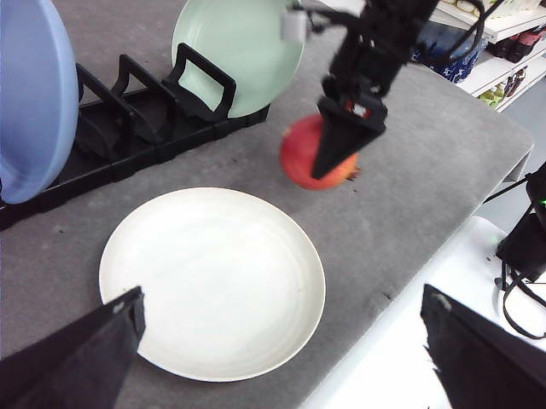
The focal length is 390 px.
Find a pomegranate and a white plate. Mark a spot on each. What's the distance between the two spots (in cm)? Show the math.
Pomegranate: at (302, 136), depth: about 40.7 cm
White plate: at (228, 272), depth: about 38.2 cm
Offset across the image: about 15.7 cm
Depth offset = 40.7 - 38.2 = 2.5 cm
Total distance = sqrt(offset across the image^2 + depth offset^2) = sqrt(15.7^2 + 2.5^2) = 15.9 cm
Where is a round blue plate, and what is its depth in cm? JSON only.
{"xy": [38, 85], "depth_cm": 32.9}
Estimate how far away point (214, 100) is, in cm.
53.7
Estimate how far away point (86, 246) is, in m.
0.366
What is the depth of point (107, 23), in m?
0.653
